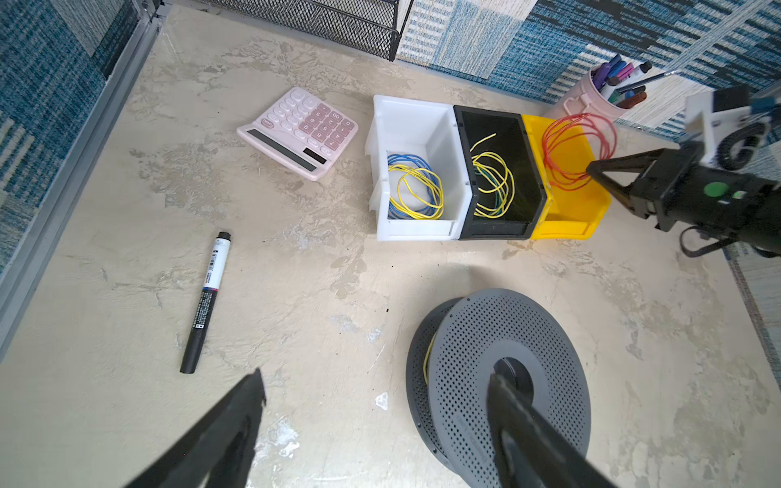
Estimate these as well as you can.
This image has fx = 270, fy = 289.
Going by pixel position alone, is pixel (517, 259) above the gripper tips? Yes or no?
Yes.
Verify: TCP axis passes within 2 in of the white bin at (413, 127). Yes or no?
No.
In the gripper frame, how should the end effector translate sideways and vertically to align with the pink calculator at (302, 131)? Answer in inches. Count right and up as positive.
(-3.9, 1.5)
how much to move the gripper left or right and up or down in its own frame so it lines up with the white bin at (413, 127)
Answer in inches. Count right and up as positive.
(2.5, 1.5)
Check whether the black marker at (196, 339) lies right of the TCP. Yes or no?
No.
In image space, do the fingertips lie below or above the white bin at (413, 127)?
Below.
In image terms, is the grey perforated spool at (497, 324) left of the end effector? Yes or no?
No.
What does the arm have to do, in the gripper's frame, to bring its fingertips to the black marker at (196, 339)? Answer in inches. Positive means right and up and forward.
(-7.3, -5.3, 6.0)
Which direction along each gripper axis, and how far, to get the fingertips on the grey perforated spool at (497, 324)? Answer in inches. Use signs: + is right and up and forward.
(5.7, -5.5, 7.0)
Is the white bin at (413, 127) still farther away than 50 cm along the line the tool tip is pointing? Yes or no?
No.
